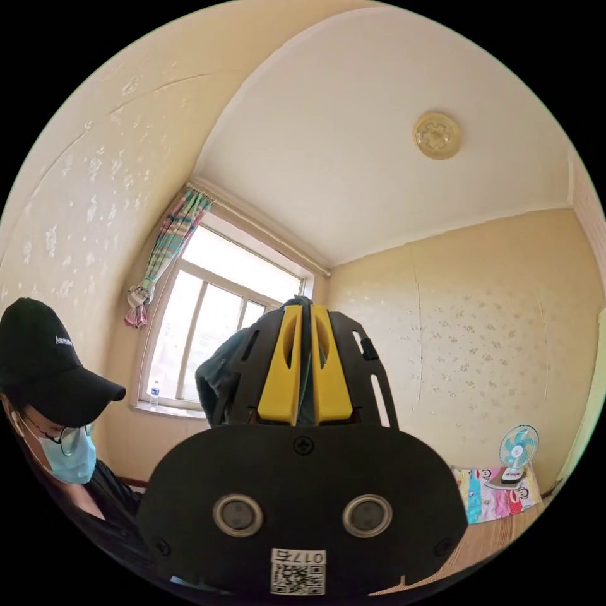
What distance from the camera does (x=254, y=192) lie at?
1999mm

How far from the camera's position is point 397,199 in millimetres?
1738

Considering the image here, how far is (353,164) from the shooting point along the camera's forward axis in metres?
1.48

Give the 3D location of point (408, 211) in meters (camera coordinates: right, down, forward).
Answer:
(1.362, -1.274, 1.853)

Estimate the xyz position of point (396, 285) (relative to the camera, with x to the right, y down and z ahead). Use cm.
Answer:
(130.9, -34.3, 226.2)

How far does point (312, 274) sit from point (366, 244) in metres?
1.04

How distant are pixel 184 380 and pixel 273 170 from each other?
103.07 inches

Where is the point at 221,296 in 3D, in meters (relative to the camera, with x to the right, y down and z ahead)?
(-1.071, -0.182, 2.187)

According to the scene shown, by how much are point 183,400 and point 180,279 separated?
55.47 inches

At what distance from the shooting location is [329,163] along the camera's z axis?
5.003ft

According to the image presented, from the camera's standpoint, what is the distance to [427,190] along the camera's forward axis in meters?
1.47

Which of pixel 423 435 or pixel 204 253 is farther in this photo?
pixel 204 253

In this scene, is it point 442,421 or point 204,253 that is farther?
point 204,253

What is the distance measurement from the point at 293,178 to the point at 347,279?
5.867 feet

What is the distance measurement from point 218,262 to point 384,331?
2.42m

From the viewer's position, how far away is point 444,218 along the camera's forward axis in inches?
67.49

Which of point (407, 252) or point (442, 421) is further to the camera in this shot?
point (407, 252)

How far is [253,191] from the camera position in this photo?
1977mm

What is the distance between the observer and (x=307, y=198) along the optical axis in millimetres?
2026

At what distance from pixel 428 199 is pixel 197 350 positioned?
3.31 meters

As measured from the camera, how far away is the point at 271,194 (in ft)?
6.61
